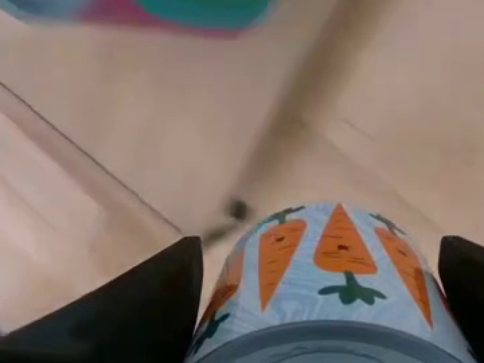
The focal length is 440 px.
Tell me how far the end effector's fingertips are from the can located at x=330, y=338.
1.7 inches
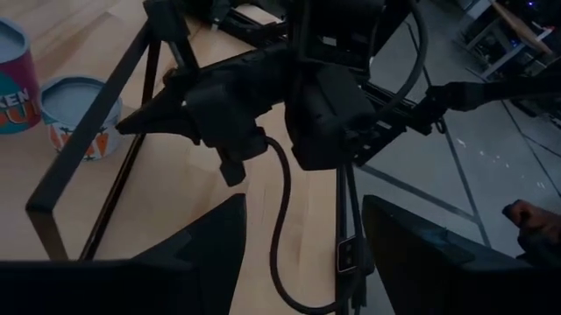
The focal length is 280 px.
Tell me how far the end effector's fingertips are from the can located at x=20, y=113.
12.0 inches
